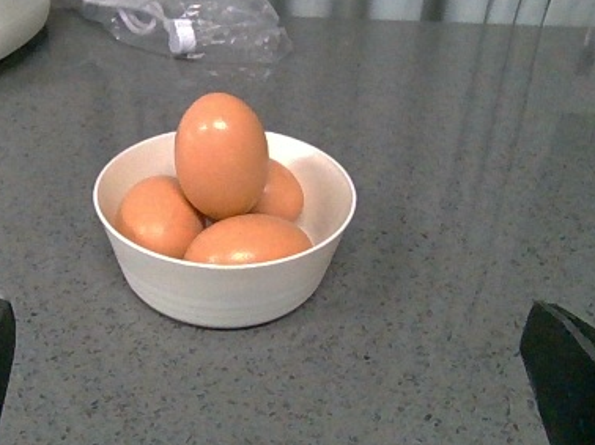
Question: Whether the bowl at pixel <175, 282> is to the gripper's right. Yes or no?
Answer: no

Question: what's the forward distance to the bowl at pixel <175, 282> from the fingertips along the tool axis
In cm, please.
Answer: Ignoring sideways offset, the bowl at pixel <175, 282> is ahead of the fingertips along the tool axis by 12.1 centimetres.

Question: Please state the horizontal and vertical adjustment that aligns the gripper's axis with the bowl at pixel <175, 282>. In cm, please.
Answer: The alignment correction needed for the bowl at pixel <175, 282> in the tool frame is 2.1 centimetres to the left and 9.1 centimetres down.

